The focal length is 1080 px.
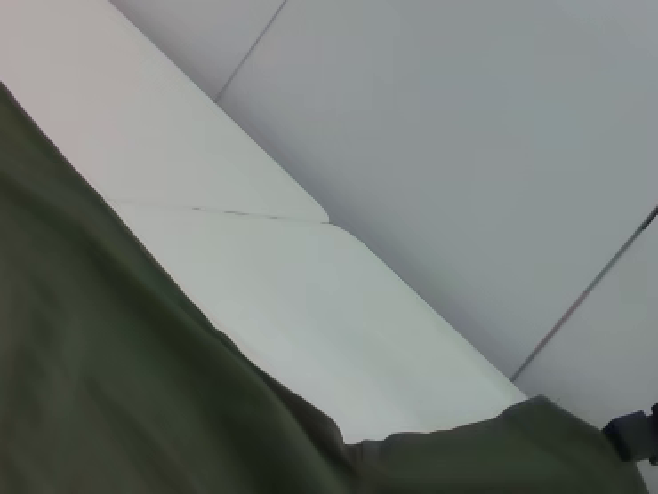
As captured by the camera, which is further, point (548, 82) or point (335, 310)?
point (548, 82)

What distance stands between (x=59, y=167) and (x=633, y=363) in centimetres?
47.3

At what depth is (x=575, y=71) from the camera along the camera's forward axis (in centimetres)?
87.2

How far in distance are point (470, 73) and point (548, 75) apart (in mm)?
68

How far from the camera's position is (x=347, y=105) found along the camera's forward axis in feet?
3.159

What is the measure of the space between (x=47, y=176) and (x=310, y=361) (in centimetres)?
18.3

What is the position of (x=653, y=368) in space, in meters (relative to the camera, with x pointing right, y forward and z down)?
(0.258, 0.847, 0.097)

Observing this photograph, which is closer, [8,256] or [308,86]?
[8,256]

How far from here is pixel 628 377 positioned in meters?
0.856

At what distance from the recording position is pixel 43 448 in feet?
1.375

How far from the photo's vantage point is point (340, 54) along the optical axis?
3.167 feet

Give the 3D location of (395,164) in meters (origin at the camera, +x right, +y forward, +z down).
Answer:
(0.058, 0.943, -0.072)

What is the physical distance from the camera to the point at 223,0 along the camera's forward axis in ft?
3.338

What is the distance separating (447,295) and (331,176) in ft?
0.499

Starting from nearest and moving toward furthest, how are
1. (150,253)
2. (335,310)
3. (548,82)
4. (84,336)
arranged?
(84,336), (150,253), (335,310), (548,82)

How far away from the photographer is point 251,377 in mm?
545

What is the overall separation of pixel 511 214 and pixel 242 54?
0.299 m

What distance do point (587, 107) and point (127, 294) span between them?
0.457 metres

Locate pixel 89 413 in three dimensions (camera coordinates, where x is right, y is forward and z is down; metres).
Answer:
(-0.098, 0.457, 0.069)

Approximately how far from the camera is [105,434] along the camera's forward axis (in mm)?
451

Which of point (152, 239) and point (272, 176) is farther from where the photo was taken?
point (272, 176)

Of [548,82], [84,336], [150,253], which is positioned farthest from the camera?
[548,82]

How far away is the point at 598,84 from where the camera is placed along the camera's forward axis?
2.833 ft
